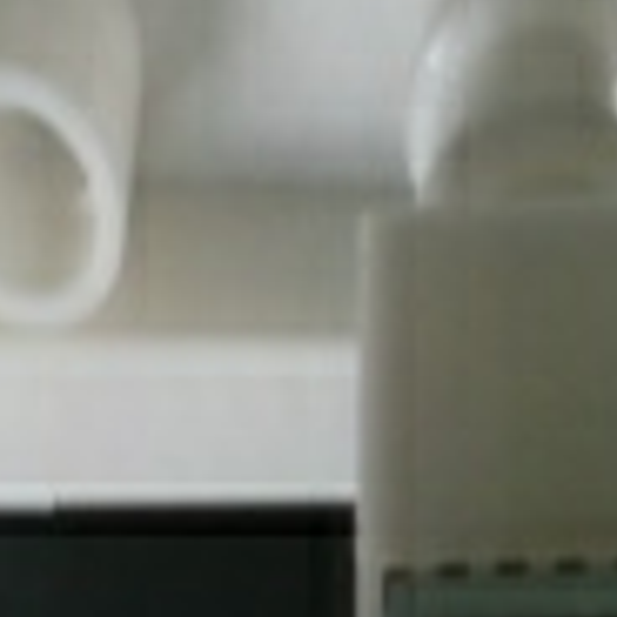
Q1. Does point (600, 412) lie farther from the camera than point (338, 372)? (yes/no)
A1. No

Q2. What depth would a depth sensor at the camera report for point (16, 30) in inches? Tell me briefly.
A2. About 7.2 in.

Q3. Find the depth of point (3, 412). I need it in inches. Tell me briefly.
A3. Approximately 8.2 in.

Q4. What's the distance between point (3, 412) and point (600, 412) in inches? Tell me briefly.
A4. Close to 5.8 in.

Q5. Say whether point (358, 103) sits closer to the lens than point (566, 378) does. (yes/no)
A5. No

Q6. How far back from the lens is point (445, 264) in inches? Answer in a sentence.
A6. It's 3.5 in away.

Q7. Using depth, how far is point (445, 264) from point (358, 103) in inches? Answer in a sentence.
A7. I get 4.7 in.

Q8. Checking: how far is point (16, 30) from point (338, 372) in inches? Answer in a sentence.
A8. That's roughly 2.5 in.

